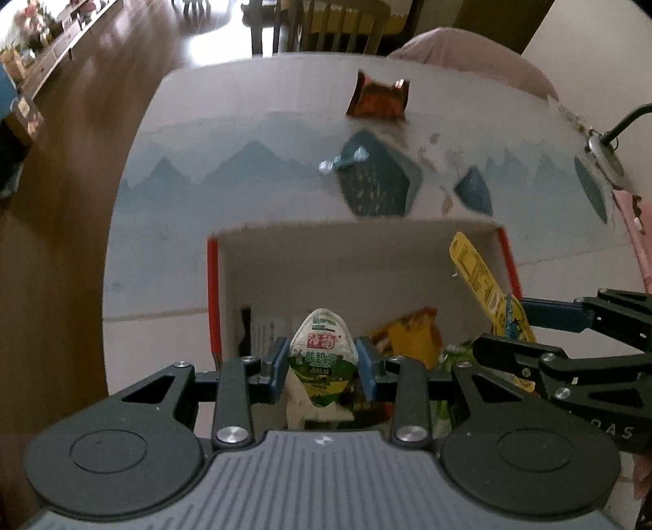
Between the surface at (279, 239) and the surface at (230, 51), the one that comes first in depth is the surface at (279, 239).
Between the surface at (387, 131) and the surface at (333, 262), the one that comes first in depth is the surface at (333, 262).
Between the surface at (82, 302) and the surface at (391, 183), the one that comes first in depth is the surface at (391, 183).
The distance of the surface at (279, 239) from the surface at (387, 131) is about 29.7 cm.
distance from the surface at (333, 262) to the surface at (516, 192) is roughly 37.0 cm
